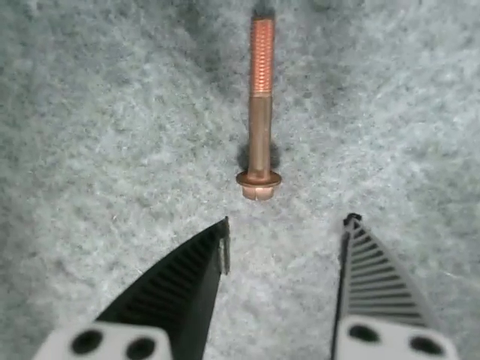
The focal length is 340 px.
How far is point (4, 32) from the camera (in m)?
0.138
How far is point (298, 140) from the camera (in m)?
0.150
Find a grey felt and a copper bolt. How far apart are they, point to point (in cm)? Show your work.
Grey felt: pixel (91, 112), depth ≈ 15.0 cm
Copper bolt: pixel (260, 112), depth ≈ 14.5 cm
Difference across the image ≈ 7.5 cm
Depth difference = 15.0 - 14.5 = 0.5 cm
Distance = √(difference across the image² + depth difference²) = √(7.5² + 0.5²) = 7.5 cm
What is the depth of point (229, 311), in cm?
19.3
